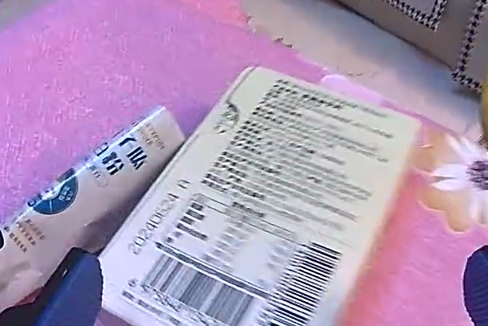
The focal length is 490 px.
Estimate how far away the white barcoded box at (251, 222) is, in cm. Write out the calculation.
Real size ≈ 6.8 cm
Edges: (157, 177), (360, 276)
Size in pixels = √((360 - 157)² + (276 - 177)²) = 226 px
Depth = focal length · real size / size in pixels = 490 · 6.8 / 226 = 14.7 cm
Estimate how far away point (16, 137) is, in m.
0.197
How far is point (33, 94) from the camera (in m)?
0.211
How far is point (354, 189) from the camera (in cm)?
16.0
